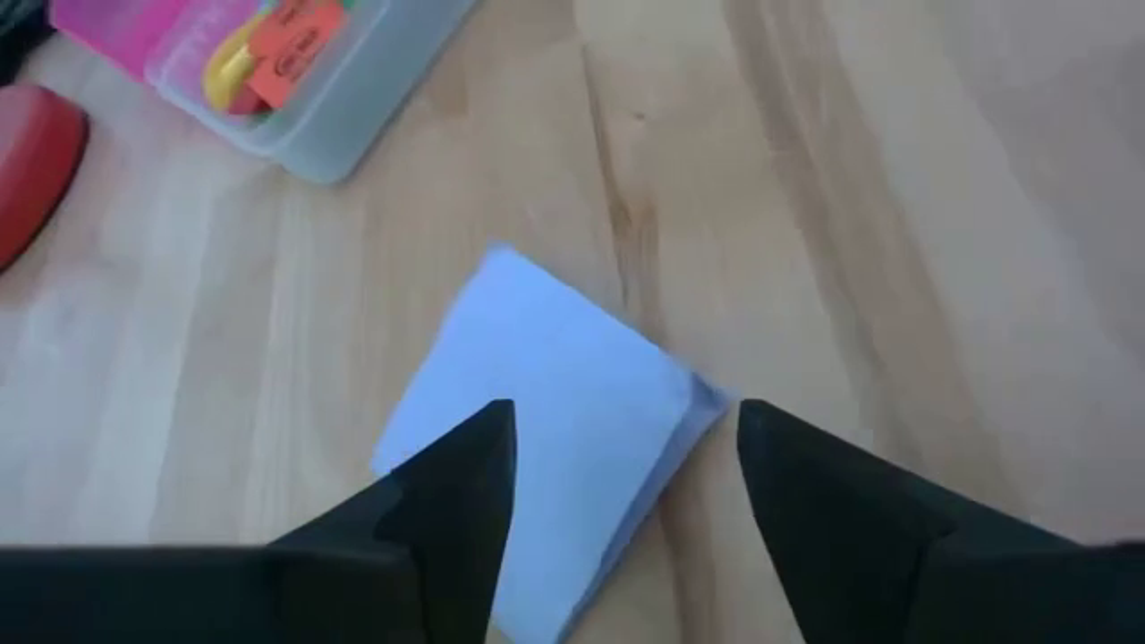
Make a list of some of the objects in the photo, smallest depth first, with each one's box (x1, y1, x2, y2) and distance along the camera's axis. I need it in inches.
1. folded white cloth: [372, 247, 728, 644]; 5.1 in
2. clear plastic container: [143, 0, 476, 184]; 8.2 in
3. red object: [245, 0, 345, 109]; 9.2 in
4. yellow plastic object: [202, 13, 267, 113]; 10.2 in

